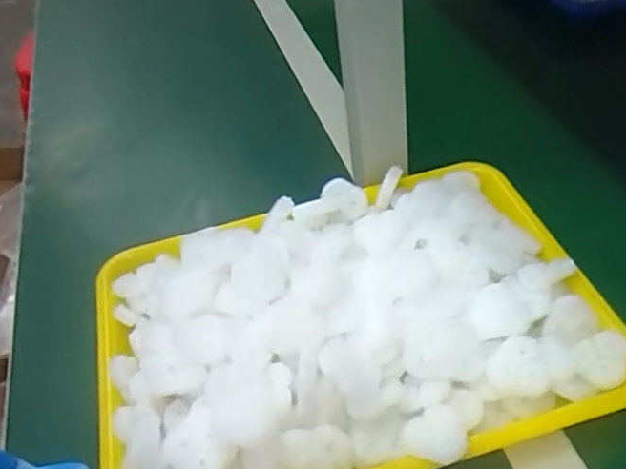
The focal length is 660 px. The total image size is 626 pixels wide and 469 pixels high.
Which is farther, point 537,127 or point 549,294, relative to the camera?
point 537,127

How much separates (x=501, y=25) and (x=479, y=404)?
792 millimetres

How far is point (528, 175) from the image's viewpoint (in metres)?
1.01

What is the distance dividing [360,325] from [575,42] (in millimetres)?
625

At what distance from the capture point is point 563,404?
1.281ft

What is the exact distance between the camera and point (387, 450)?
385 millimetres

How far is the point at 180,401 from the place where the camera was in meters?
0.43

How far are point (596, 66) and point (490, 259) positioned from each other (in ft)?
1.75

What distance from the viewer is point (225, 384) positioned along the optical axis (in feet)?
1.31

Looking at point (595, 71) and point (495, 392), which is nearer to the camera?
point (495, 392)

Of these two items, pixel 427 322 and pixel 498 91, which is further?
pixel 498 91

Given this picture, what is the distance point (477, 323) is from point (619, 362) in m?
0.09

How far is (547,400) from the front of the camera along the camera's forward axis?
1.282ft

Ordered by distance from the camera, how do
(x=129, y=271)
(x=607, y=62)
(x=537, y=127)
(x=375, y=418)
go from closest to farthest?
(x=375, y=418) < (x=129, y=271) < (x=607, y=62) < (x=537, y=127)

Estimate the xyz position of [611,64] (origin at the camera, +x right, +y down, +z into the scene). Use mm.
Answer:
(387, -221, 839)

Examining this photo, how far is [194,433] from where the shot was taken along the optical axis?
0.39m

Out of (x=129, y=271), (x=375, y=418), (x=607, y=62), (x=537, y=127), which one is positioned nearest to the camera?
(x=375, y=418)

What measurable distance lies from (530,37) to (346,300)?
0.68 m

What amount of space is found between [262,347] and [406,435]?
0.10m

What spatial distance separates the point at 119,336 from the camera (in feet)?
1.51

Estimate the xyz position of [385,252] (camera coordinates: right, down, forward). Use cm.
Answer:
(5.0, 1.2, 45.0)

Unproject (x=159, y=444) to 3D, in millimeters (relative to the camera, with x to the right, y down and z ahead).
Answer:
(-88, 122, 390)

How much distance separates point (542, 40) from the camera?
0.92m
